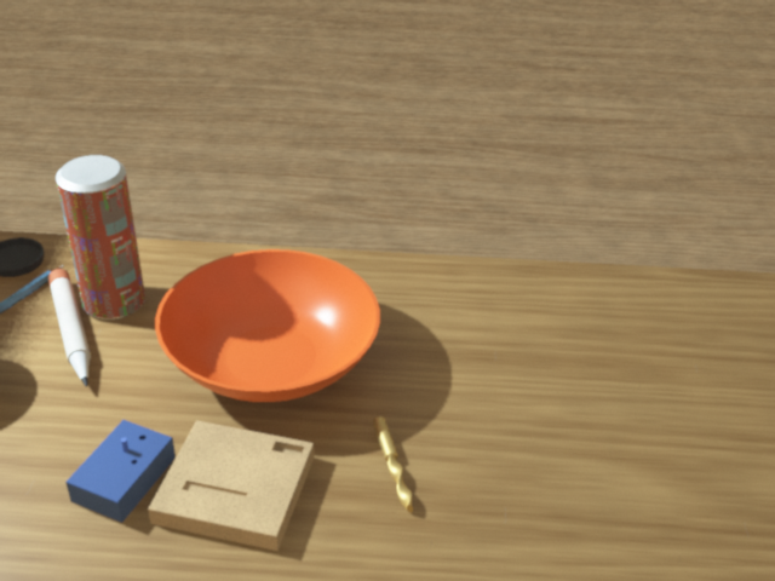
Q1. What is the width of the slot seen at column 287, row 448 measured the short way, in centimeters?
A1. ~0.9cm

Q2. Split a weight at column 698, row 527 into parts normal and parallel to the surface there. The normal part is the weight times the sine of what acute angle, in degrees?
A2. ~90°

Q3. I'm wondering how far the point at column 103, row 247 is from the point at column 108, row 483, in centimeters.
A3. ~20.6cm

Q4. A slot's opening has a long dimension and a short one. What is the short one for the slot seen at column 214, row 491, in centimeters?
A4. ~0.8cm

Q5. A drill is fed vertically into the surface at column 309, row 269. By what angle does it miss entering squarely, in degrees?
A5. ~61°

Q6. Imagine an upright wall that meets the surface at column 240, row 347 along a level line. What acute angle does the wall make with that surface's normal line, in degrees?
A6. ~0°

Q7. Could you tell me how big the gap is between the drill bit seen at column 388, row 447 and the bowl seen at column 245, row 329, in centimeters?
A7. ~4.0cm

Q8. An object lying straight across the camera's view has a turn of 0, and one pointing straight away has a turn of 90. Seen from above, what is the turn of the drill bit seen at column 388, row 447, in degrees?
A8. ~75°

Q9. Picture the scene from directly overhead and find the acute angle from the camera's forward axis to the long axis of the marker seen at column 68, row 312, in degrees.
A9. ~24°

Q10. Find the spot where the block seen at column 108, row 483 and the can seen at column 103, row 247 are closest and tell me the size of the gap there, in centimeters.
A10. ~13.9cm

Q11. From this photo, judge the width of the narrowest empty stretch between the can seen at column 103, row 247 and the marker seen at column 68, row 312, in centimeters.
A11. ~0.4cm

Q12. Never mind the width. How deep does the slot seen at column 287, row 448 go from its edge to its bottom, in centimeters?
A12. ~0.6cm

